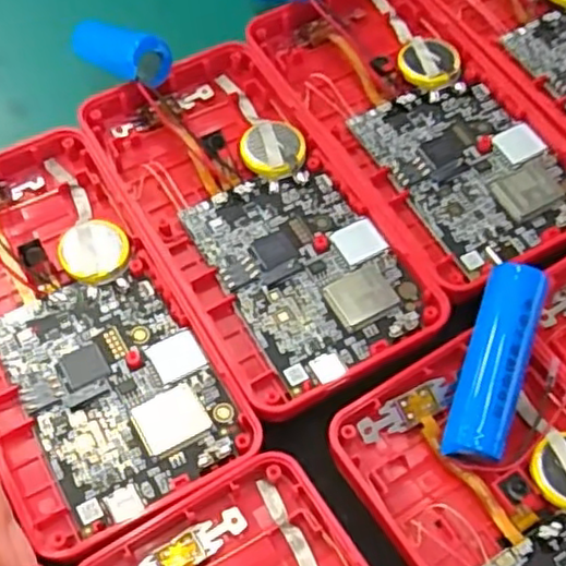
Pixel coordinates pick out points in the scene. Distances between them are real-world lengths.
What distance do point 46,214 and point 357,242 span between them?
95 mm

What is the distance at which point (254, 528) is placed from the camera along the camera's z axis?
0.17 metres

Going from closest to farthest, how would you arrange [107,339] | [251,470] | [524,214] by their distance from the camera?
1. [251,470]
2. [107,339]
3. [524,214]

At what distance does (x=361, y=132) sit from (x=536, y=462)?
0.377 ft

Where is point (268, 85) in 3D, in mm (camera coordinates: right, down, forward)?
(-5, -63, 242)

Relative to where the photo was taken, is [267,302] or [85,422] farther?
[267,302]

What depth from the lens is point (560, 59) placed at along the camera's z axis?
252mm

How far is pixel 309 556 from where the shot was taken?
0.552ft

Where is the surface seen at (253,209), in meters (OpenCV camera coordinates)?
(-0.009, -0.021, 0.218)

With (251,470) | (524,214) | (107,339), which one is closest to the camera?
(251,470)

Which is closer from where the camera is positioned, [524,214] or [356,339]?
[356,339]

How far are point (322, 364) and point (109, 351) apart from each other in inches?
2.27

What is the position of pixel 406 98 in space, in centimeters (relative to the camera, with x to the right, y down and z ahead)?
(4.0, -5.8, 24.2)

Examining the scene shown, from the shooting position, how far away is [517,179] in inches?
8.76

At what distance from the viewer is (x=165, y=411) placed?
0.18 metres

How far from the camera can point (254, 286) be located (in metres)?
0.20

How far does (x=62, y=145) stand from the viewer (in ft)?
0.75

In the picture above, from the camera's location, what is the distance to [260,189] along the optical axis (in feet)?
0.73

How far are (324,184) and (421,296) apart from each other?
4.6 centimetres

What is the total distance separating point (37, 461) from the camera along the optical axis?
18.0 cm

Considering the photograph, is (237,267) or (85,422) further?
(237,267)

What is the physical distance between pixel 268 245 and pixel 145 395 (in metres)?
0.06

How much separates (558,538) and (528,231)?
9.0 centimetres
